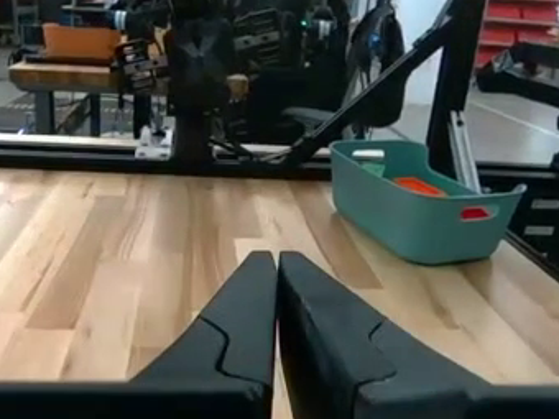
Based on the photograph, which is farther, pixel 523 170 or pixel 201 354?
pixel 523 170

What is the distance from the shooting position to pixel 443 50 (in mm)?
745

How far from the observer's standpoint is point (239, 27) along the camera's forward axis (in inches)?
22.84

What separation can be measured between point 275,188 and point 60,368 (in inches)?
17.18

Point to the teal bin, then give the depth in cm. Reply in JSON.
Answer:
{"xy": [418, 197], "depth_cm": 53.8}

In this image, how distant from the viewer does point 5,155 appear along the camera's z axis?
0.71 metres

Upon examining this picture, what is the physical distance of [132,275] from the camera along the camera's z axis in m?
0.48

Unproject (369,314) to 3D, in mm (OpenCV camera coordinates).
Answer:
(13, 15, 78)

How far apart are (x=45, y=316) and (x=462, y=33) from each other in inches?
24.72

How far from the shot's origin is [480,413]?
1.51 inches

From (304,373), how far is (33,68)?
1.87m

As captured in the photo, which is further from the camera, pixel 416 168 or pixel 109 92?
pixel 109 92

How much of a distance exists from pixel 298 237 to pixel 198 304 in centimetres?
17.9

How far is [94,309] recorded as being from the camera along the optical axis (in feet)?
1.39

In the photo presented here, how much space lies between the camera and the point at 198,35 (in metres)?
0.56

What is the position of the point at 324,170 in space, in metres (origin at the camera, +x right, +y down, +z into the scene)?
(0.064, -0.058, 0.788)

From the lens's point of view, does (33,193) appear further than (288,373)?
Yes

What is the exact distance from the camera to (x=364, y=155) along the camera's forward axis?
0.69m
